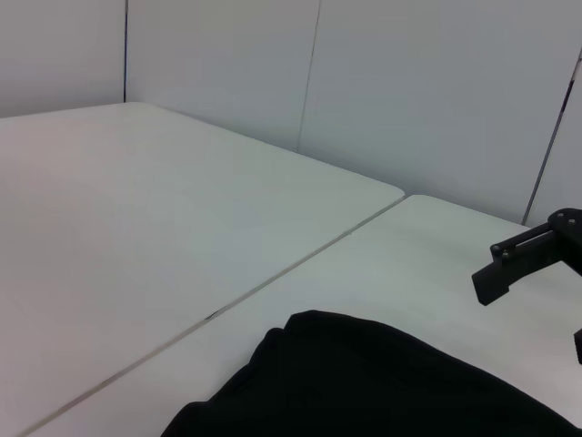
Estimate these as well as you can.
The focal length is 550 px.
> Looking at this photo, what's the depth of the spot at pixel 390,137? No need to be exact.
88 cm
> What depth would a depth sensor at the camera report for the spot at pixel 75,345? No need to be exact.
42 cm
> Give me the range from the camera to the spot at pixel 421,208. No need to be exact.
80 cm
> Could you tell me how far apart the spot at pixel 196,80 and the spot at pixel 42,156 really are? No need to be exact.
36 cm
